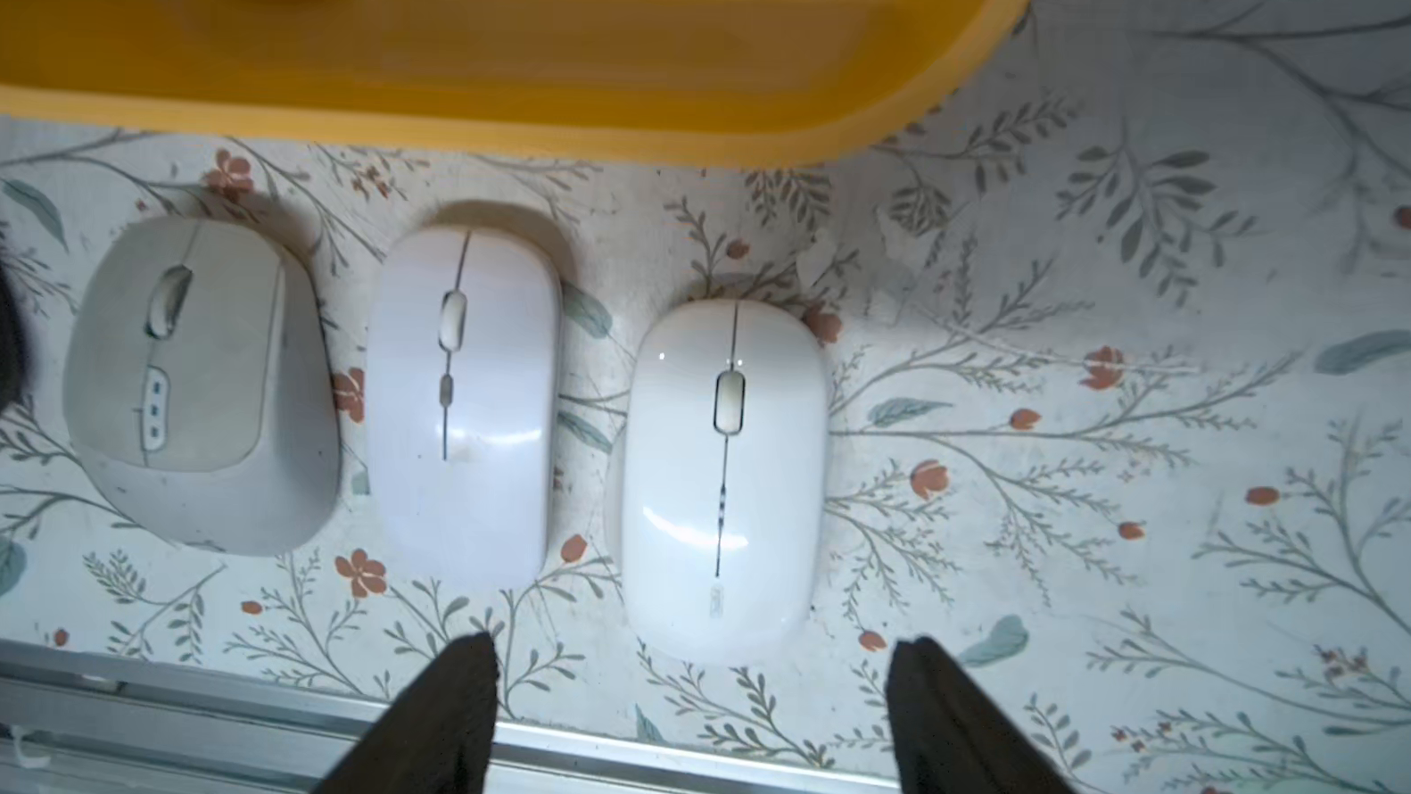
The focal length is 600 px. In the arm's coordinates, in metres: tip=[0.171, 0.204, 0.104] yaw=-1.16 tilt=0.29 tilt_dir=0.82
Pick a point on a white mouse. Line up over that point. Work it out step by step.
White mouse: at (727, 391)
Going straight down, the gripper lands at: (731, 468)
Gap right in the picture ≈ -0.001 m
Gap up in the picture ≈ 0.019 m
Picture right, in the arm's axes = (cos(yaw), sin(yaw)) = (cos(-1.16), sin(-1.16)) = (0.399, -0.917)
Picture up, in the arm's axes = (-sin(yaw), cos(yaw)) = (0.917, 0.399)
Move = gap right × picture right + gap up × picture up = -0.001 × (0.399, -0.917) + 0.019 × (0.917, 0.399) = (0.017, 0.008) m
New position = tip + move = (0.171, 0.204) + (0.017, 0.008) = (0.188, 0.212) m
Length of the move = √(0.017² + 0.008²) = 0.019 m
Already lined up (within 0.02 m)? 0.019 < 0.02, so yes
